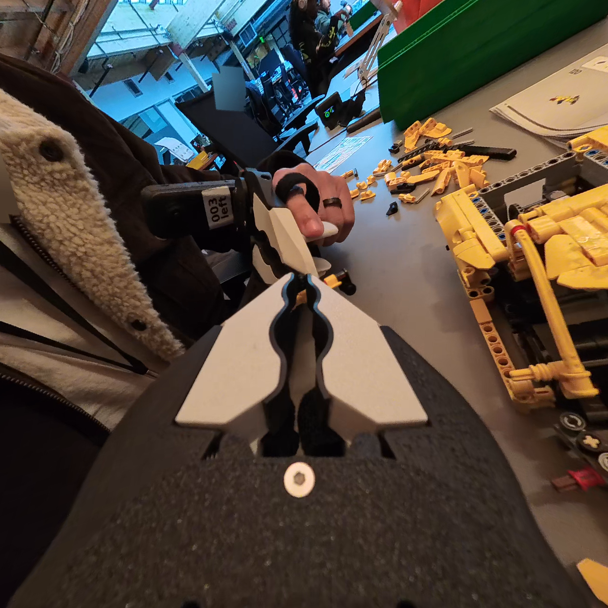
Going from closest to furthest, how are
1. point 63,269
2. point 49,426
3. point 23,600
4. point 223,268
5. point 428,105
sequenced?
point 23,600 → point 49,426 → point 63,269 → point 428,105 → point 223,268

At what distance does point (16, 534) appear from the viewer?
0.15 meters

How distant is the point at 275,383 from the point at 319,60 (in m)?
3.30

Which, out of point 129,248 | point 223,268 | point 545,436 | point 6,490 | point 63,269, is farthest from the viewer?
point 223,268

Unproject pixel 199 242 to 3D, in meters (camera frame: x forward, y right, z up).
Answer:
(0.401, -0.164, 0.096)

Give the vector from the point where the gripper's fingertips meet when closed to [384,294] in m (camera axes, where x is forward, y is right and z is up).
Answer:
(0.091, 0.078, -0.006)

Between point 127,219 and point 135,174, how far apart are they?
61 mm

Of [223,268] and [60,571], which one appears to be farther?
[223,268]

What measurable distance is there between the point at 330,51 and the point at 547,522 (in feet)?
10.97

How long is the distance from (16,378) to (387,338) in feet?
0.87

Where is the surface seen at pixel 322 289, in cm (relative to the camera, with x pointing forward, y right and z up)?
(11.8, 0.9, 0.7)

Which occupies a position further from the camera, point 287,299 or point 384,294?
point 384,294

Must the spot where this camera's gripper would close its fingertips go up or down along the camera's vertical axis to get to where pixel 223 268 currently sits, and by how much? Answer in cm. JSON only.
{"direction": "up", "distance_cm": 6.0}

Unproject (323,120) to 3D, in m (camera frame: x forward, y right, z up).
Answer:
(0.787, 0.061, 0.565)

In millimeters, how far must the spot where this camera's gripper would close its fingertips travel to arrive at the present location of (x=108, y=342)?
218

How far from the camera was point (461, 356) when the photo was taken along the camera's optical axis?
0.562ft

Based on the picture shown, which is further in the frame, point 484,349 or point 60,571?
point 484,349

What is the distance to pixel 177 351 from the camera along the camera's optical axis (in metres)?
0.28

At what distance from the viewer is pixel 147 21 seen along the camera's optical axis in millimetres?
4778

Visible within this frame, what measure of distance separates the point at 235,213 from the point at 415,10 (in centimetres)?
94.2

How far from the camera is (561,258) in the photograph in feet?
0.36

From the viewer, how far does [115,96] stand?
4.98 m

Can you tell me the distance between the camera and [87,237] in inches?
9.13

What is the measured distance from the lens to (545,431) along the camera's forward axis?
0.13m

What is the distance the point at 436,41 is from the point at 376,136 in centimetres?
16.4

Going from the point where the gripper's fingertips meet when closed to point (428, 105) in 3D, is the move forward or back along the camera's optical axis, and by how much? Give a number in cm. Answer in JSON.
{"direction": "forward", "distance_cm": 27.1}

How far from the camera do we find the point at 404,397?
0.229 feet
